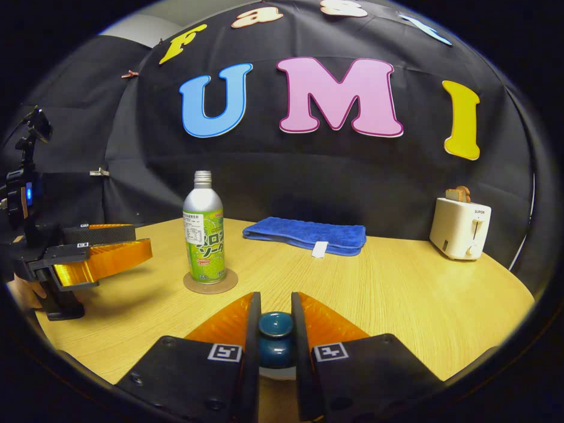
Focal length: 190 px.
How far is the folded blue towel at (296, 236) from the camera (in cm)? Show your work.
True size ≈ 37.0 cm
Edge pixels: (242, 231), (365, 243)
Size in pixels = √((365 - 242)² + (243 - 231)²) = 124 px
Distance = focal length · true size / size in pixels = 190 · 37.0 / 124 = 56.7 cm
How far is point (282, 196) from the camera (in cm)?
65.9
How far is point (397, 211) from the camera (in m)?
0.546
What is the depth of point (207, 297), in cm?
25.3
